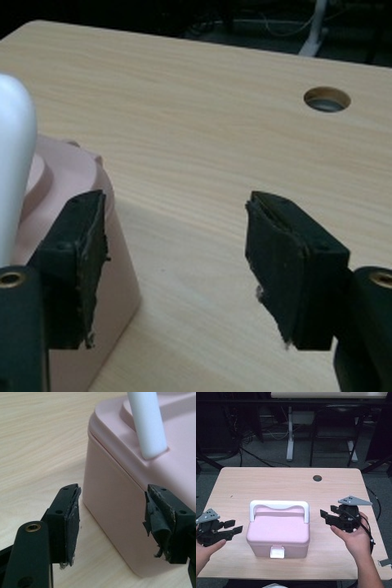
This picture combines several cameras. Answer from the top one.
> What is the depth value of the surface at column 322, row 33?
66 in.
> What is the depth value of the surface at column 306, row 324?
3 in.
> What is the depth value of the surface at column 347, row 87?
18 in.
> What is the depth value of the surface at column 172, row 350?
10 in.
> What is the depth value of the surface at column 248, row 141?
15 in.
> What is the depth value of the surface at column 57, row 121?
17 in.
